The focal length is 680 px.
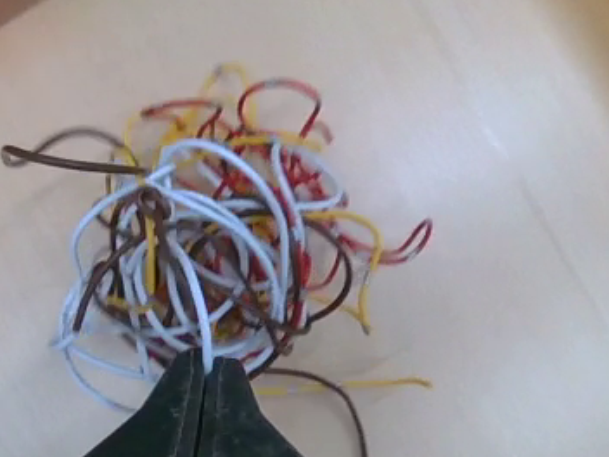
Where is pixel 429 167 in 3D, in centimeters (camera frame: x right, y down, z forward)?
(3.9, -1.9, 22.2)

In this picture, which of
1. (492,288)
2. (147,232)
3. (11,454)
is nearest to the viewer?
(147,232)

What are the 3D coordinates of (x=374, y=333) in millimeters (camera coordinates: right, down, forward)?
(22, 33, 214)

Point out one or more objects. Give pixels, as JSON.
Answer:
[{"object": "cables", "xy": [215, 258]}]

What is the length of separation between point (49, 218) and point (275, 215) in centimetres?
7.8

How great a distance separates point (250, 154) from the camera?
0.203 m

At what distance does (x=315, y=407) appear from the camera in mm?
209

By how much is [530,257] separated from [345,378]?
0.070 meters

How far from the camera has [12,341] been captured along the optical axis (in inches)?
7.92

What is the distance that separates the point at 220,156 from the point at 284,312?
0.047m

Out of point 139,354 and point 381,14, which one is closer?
point 139,354

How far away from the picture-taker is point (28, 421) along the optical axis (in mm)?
199

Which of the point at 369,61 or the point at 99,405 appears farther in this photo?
the point at 369,61

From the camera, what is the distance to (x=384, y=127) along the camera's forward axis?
22.2 cm

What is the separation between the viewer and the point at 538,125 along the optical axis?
0.227 meters

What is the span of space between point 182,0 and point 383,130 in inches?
2.98

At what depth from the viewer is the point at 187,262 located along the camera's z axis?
0.160 meters

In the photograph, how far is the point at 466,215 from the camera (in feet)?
0.726
